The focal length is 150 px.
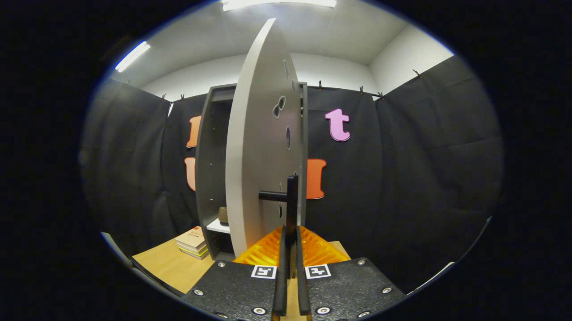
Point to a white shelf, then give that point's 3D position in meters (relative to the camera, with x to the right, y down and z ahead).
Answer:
[219,226], at (-0.263, 0.258, 0.456)

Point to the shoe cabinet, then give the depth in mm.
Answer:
(210, 169), 525 mm

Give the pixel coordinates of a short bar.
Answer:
(272, 195)

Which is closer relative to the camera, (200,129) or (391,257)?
(200,129)

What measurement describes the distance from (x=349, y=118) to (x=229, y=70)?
1261mm

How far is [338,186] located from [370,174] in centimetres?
23.8

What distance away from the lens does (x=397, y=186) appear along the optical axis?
747mm

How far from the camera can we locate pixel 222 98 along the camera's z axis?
0.458m

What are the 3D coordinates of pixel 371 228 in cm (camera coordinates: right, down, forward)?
(57.2, 50.5, 82.2)

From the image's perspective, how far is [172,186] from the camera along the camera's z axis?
2.904 ft

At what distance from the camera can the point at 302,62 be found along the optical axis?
114.8 cm

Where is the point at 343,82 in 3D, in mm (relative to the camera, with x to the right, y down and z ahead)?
(525, -937, 1134)

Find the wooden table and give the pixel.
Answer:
(167, 267)

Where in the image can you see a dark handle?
(292, 200)

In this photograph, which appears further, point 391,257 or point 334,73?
point 334,73

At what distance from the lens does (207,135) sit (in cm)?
48.3

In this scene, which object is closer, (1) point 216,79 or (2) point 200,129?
(2) point 200,129

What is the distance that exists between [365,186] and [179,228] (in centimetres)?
149.7

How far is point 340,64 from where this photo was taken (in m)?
1.153

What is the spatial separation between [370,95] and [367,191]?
32.43 inches

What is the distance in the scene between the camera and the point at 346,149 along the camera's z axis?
862 mm

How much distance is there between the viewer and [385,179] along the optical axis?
2.760ft
